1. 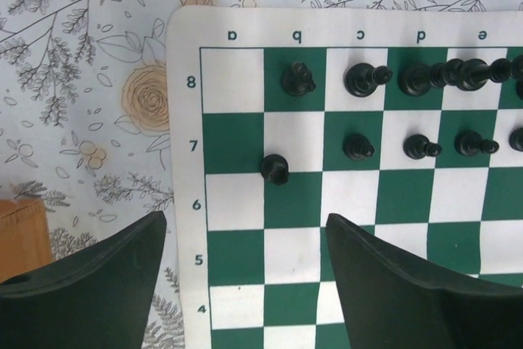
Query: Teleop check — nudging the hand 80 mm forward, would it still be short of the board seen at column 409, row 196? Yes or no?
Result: No.
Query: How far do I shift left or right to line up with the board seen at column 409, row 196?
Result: 105 mm right.
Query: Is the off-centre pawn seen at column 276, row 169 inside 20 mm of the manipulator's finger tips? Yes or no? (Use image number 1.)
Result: No.
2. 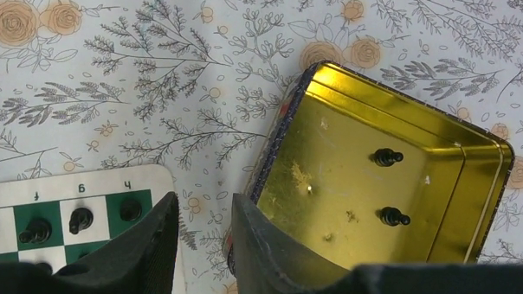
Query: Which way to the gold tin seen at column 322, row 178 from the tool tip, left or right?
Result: Right.
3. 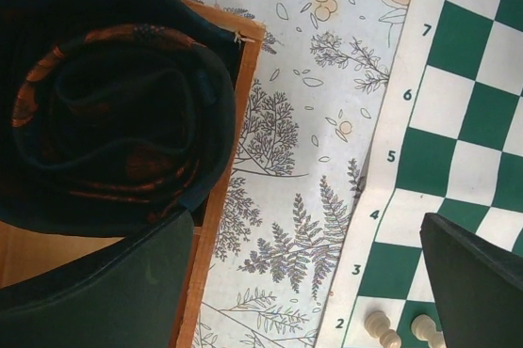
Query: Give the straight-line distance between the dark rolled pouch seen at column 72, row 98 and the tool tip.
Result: About 91 mm.
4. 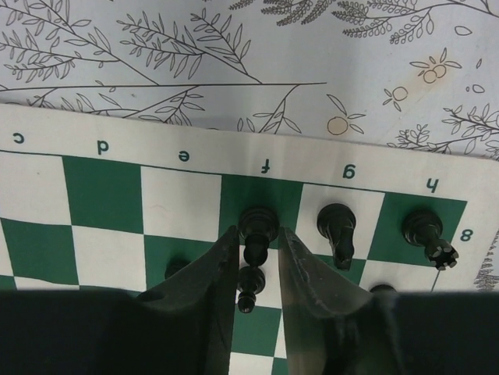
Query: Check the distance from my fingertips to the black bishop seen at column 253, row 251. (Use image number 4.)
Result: About 9 mm.
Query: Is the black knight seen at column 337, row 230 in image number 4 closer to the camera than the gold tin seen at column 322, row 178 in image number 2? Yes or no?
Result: Yes.
